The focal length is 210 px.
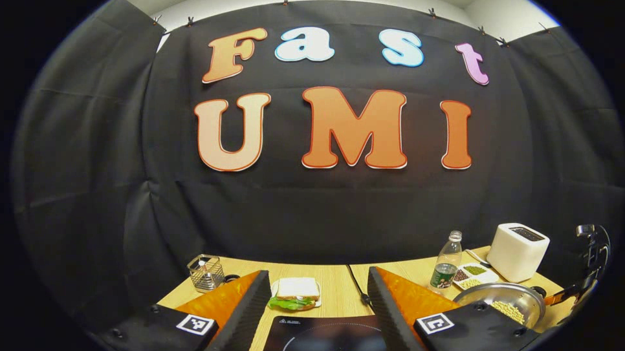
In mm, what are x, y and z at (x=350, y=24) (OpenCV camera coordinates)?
(167, -761, 675)

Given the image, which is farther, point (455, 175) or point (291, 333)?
point (455, 175)

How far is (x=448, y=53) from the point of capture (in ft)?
2.059

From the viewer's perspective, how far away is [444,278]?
0.340 m

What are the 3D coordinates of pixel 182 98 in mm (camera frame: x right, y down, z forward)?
(-611, -416, 776)

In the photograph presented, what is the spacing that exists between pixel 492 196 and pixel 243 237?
1057 millimetres

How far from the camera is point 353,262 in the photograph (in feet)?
2.287

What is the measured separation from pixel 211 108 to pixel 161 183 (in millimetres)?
434

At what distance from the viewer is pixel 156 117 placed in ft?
2.348

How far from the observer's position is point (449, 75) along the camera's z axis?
0.637 metres

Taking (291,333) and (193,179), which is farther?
(193,179)

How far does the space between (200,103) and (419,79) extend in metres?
0.910

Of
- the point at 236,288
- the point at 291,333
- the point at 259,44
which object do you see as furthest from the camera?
the point at 259,44

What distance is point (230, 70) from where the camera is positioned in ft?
2.430

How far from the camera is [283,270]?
63.1 cm

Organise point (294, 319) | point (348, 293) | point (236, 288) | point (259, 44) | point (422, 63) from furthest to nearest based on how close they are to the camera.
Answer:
1. point (259, 44)
2. point (422, 63)
3. point (348, 293)
4. point (294, 319)
5. point (236, 288)

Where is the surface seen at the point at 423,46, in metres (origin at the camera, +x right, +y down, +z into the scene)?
(0.481, -0.648, 0.639)

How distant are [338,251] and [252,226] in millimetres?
337

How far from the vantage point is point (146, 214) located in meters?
0.652

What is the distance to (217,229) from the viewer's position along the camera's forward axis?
0.752 metres

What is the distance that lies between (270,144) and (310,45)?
504 mm

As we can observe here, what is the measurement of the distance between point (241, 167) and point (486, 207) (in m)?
1.026

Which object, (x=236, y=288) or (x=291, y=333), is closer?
(x=236, y=288)
